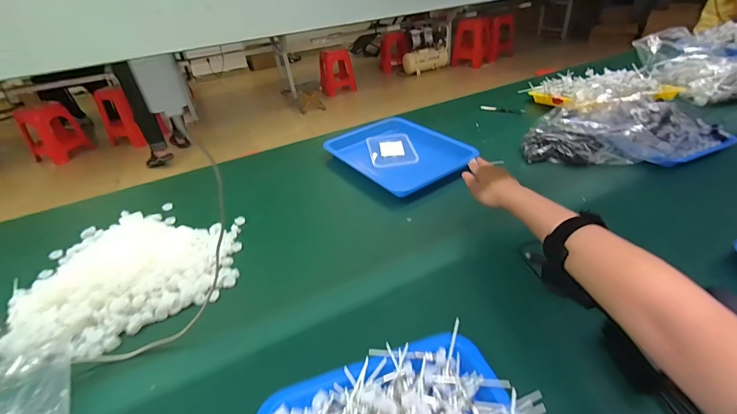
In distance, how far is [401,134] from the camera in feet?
3.16

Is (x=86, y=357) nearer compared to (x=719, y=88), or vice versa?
(x=86, y=357)

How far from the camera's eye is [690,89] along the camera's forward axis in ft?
3.33

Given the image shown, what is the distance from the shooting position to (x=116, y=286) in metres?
0.53

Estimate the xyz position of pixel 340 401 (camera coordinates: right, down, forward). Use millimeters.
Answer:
(-30, 206, 370)

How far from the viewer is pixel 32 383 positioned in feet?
1.39

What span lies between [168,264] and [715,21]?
9.028ft

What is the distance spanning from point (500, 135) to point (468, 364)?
72.3 centimetres

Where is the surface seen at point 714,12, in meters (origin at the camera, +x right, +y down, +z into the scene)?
(1.823, -1.026, 1.839)

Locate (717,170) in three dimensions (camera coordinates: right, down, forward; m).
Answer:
(1.021, -0.106, 1.021)

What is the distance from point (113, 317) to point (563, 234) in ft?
2.03

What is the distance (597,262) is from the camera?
338mm

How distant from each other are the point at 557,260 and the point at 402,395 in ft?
0.72

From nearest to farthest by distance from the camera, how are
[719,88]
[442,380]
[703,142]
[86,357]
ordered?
1. [442,380]
2. [86,357]
3. [703,142]
4. [719,88]

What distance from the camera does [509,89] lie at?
1.11 m

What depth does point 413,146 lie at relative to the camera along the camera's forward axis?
929 millimetres

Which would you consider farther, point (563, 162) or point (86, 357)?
point (563, 162)

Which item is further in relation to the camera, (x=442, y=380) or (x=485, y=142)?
(x=485, y=142)

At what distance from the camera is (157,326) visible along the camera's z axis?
0.52 m

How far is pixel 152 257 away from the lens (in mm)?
583

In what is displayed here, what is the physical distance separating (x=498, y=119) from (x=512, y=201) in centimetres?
64.7

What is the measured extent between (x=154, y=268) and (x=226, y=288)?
11.9 centimetres

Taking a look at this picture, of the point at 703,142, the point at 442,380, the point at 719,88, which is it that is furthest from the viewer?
the point at 719,88
